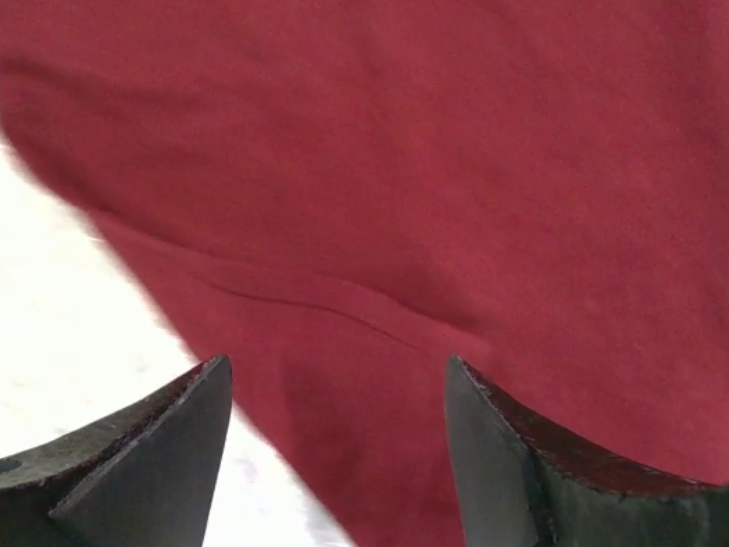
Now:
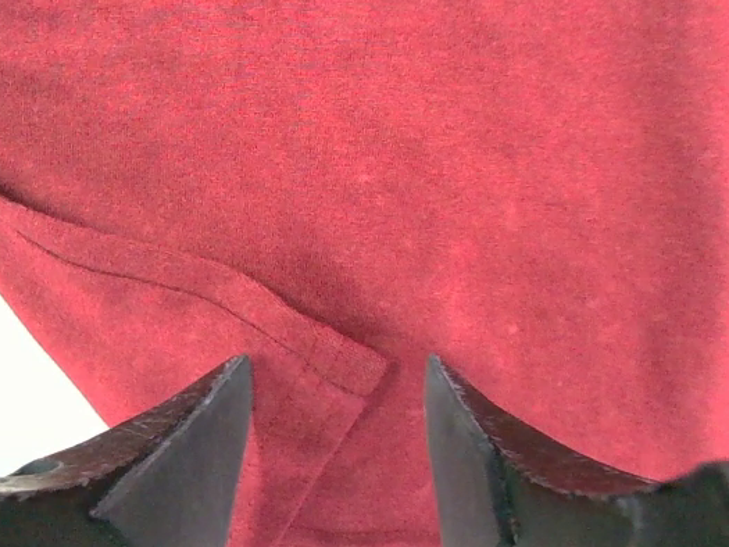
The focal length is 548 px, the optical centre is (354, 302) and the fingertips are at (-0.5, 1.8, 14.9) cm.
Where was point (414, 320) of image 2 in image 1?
[514, 310]
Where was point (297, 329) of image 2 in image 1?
[418, 329]
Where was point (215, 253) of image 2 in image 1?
[341, 272]
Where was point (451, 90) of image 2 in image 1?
[521, 116]
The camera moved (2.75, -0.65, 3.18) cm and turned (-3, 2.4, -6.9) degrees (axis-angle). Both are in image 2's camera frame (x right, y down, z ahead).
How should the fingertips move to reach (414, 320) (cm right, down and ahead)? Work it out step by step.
Match in image 1: (514, 310)
Lens distortion: small
With the camera's turn undone = (514, 310) rotated by (3, -2.4, 6.9) degrees = (489, 299)
Shift in x = 489 - 414 = 75 px
Pixels from centre = 489 - 354 = 135 px
Depth = (focal length * move right - pixels from centre * move ahead) / shift = (548 * 2.75 - 135 * 3.18) / 75 = (1507 - 429.3) / 75 = 1077.7 / 75 = 14.4 cm
Right of the camera = (x - centre x) * depth / focal length = (414 - 354) * 14.4 / 548 = 1.6 cm
Down from the camera = (y - centre y) * depth / focal length = (320 - 302) * 14.4 / 548 = 0.5 cm
From the fingertips = (right, down, depth) - fingertips = (1.6, 0.5, 14.4) - (-0.5, 1.8, 14.9) = (2.1, -1.3, -0.5) cm
Between the fingers? maybe
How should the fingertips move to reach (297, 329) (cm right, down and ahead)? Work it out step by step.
Match in image 1: (418, 329)
Lens distortion: small
With the camera's turn undone = (418, 329) rotated by (3, -2.4, 6.9) degrees = (393, 306)
Shift in x = 393 - 297 = 96 px
Pixels from centre = 393 - 354 = 39 px
Depth = (focal length * move right - pixels from centre * move ahead) / shift = (548 * 2.75 - 39 * 3.18) / 96 = (1507 - 124.02) / 96 = 1382.98 / 96 = 14.4 cm
Right of the camera = (x - centre x) * depth / focal length = (297 - 354) * 14.4 / 548 = -1.5 cm
Down from the camera = (y - centre y) * depth / focal length = (329 - 302) * 14.4 / 548 = 0.7 cm
From the fingertips = (right, down, depth) - fingertips = (-1.5, 0.7, 14.4) - (-0.5, 1.8, 14.9) = (-1.0, -1.1, -0.5) cm
Between the fingers? maybe
